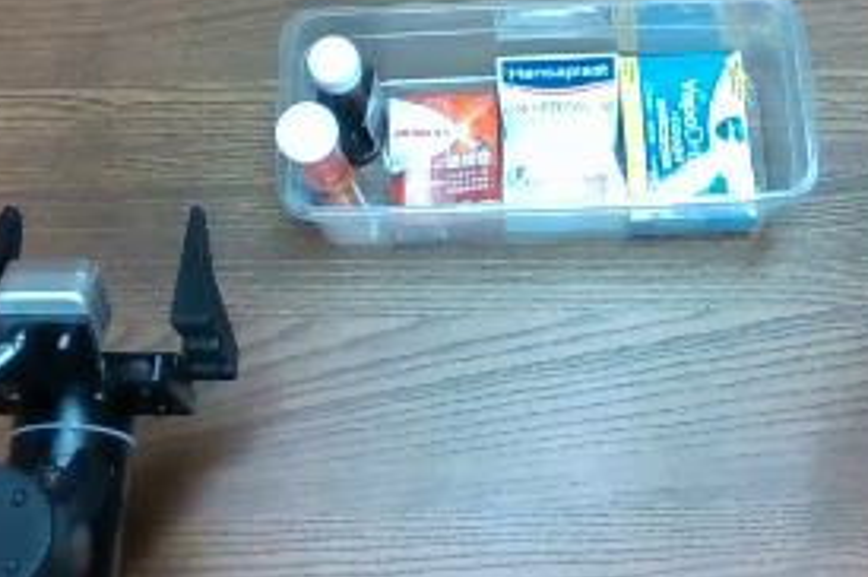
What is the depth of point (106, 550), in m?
0.67
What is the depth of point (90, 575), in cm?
66.0
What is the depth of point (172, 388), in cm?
70.0
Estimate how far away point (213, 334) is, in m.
0.71
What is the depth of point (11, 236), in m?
0.76
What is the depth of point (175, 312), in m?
0.70
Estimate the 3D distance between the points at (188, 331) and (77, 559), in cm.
12.0
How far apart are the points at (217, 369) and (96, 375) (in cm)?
6.9
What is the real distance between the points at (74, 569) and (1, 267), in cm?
19.0
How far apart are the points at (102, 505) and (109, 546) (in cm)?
1.9
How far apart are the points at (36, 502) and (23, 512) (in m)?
0.006
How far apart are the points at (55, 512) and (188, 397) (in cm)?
13.9
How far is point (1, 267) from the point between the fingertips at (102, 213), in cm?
5.9
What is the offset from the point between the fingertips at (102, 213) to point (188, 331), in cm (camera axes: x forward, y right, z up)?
-5.6, 5.7, -5.3
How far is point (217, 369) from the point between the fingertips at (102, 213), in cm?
10.3
